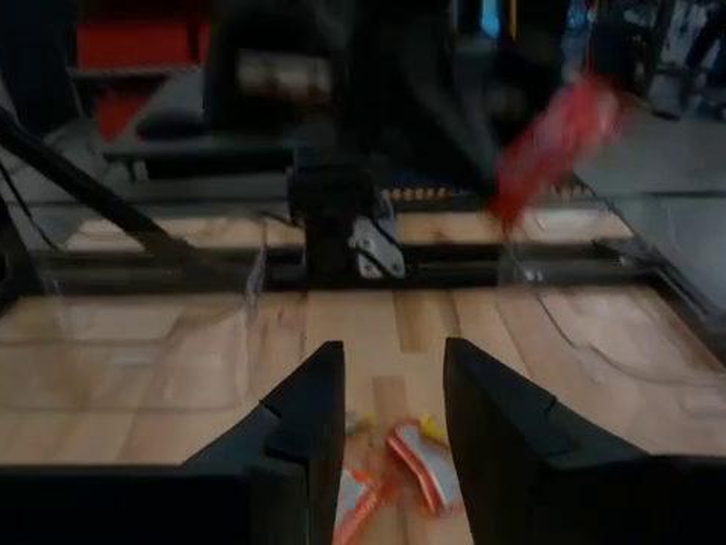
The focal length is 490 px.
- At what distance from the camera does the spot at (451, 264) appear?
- 23 inches
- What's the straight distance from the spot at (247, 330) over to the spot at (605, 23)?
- 189 inches
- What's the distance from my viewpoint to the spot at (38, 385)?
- 17 inches
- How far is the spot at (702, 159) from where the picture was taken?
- 127 inches
